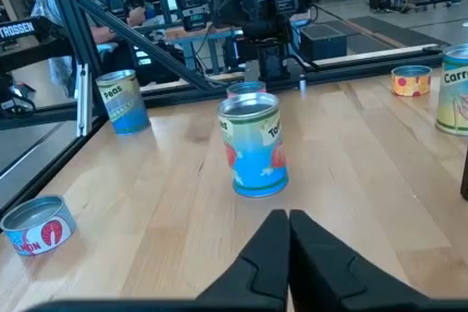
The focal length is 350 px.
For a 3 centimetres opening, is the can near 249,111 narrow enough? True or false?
False.

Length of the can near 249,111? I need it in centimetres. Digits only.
11

